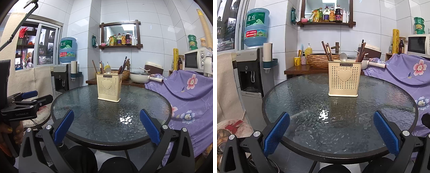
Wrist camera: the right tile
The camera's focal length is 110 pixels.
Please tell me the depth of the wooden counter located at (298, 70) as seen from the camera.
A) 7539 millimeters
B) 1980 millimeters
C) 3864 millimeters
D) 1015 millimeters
D
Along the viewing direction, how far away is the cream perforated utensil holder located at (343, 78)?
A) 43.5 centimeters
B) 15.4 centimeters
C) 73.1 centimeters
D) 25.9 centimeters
A
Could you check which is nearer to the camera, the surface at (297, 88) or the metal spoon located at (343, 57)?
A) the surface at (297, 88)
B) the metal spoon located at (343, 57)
B
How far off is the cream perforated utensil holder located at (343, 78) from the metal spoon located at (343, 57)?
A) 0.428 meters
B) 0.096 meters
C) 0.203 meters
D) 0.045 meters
B
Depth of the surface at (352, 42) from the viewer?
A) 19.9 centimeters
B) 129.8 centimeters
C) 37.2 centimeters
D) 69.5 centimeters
B
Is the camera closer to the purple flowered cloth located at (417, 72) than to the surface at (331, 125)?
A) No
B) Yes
A
